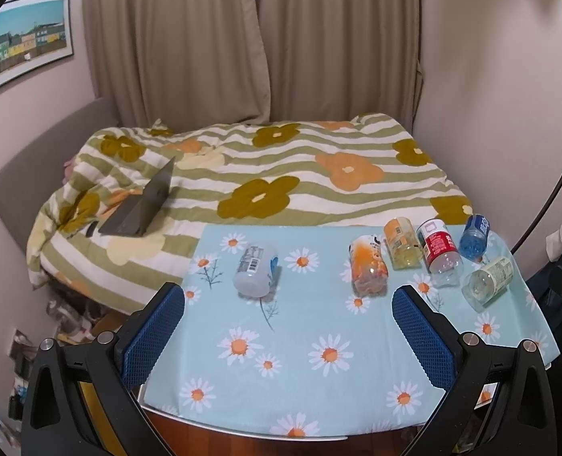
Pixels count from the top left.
camera-to-spot at (157, 182) distance: 0.795m
nearer item, the spot at (316, 89) vs the spot at (492, 303): the spot at (492, 303)
the spot at (457, 271) depth value: 0.357m
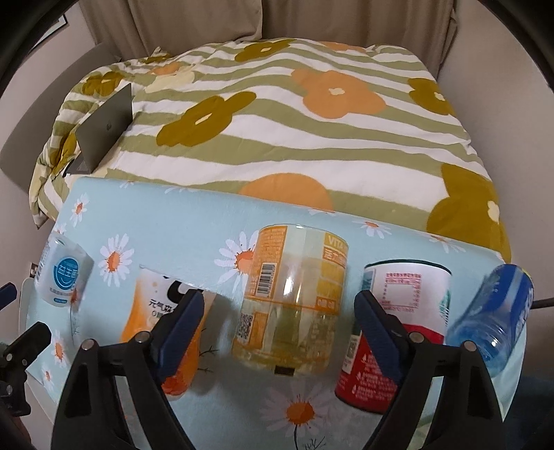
camera-to-spot at (215, 142) distance: 0.439m
nearer item, the spot at (272, 152) vs the spot at (227, 95): the spot at (272, 152)
the spot at (353, 269) depth value: 0.160m
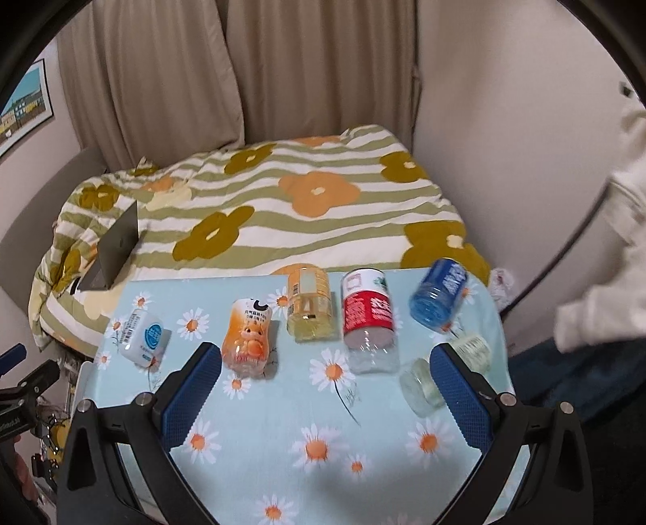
camera-to-spot at (487, 178) distance: 0.703m
nearer item, the spot at (179, 122) vs the spot at (416, 344): the spot at (416, 344)
the spot at (433, 427) depth value: 0.243m
